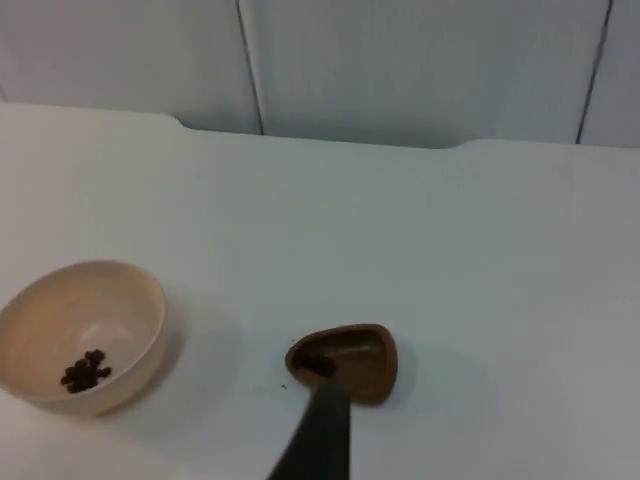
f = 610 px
Measure the straight-line distance from the spot at <73, 353> to the spot at <277, 27>. [cm] Round it. Write numbers in words.
Forty-two centimetres.

Can you tell how far the spot at <60, 357> is from the camera (cm)? Round it. Write numbers in words.
Fifty-six centimetres.

What's the camera's distance to the spot at <326, 307> (cm)? Round it. Write numbers in words.
Fifty-eight centimetres.

Which lies at a shorter distance from the camera: the spot at <277, 27> or the spot at <609, 403>?
The spot at <609, 403>.

What's the depth of the spot at <180, 251> in this frame (cm)? Round it. Write numbers in words.
Sixty-five centimetres.

In this image, which is closer: the spot at <238, 128> or the spot at <73, 353>?
The spot at <73, 353>.

Could you work out the distance between the spot at <180, 251> and the spot at <60, 357> (cm)? Round it. Write numbers in words.
Sixteen centimetres.

